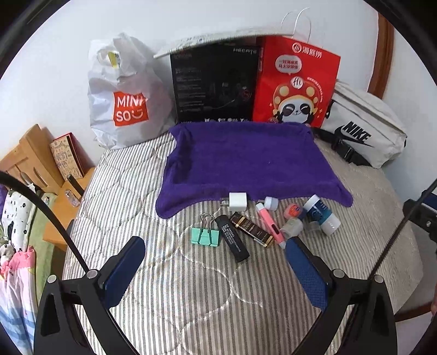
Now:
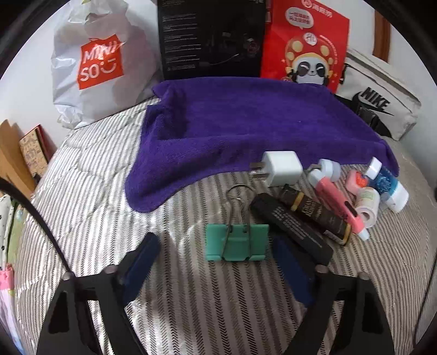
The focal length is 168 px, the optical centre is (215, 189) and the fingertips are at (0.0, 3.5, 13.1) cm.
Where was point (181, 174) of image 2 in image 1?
[184, 200]
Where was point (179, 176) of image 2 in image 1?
[184, 201]
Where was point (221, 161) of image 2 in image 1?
[205, 195]
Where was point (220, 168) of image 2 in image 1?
[205, 198]
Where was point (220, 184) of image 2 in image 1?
[204, 207]
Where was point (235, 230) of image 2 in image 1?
[204, 231]
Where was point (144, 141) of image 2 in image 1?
[166, 179]
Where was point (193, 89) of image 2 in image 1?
[198, 133]
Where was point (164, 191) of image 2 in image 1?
[176, 208]
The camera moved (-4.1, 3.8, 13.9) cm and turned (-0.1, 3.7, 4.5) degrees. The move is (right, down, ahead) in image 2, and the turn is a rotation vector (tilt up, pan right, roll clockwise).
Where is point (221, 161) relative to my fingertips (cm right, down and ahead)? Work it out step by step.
In image 1: (205, 195)
Lens distortion: small
Corrected for the turn = (205, 195) rotated by (0.1, -3.7, -4.5) degrees = (195, 196)
Parallax in y = 196 - 161 = 35 px
Pixels from centre = 196 - 189 = 7 px
Depth = (focal length × move down - pixels from centre × move ahead) / parallax = (168 × 3.8 - 7 × 13.9) / 35 = (638.4 - 97.3) / 35 = 541.1 / 35 = 15.5 cm
Right of the camera = (x - centre x) × depth / focal length = (221 - 215) × 15.5 / 168 = 0.6 cm
Down from the camera = (y - centre y) × depth / focal length = (161 - 189) × 15.5 / 168 = -2.6 cm
Offset = (right, down, depth) - fingertips = (0.6, -2.6, 15.5) - (0.0, 3.5, 13.1) = (0.6, -6.1, 2.4) cm
Between the fingers? no
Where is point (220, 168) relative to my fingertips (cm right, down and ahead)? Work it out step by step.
In image 1: (205, 198)
Lens distortion: small
Corrected for the turn = (205, 198) rotated by (0.1, -3.7, -4.5) degrees = (195, 199)
Parallax in y = 199 - 168 = 31 px
Pixels from centre = 199 - 189 = 10 px
Depth = (focal length × move down - pixels from centre × move ahead) / parallax = (168 × 3.8 - 10 × 13.9) / 31 = (638.4 - 139) / 31 = 499.4 / 31 = 16.1 cm
Right of the camera = (x - centre x) × depth / focal length = (220 - 215) × 16.1 / 168 = 0.5 cm
Down from the camera = (y - centre y) × depth / focal length = (168 - 189) × 16.1 / 168 = -2.0 cm
Offset = (right, down, depth) - fingertips = (0.5, -2.0, 16.1) - (0.0, 3.5, 13.1) = (0.5, -5.5, 3.0) cm
Between the fingers? no
